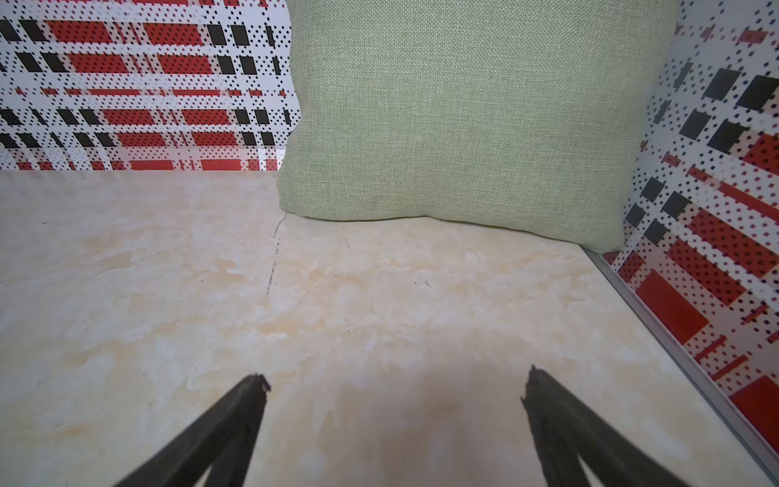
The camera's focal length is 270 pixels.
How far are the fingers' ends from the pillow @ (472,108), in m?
0.234 m.
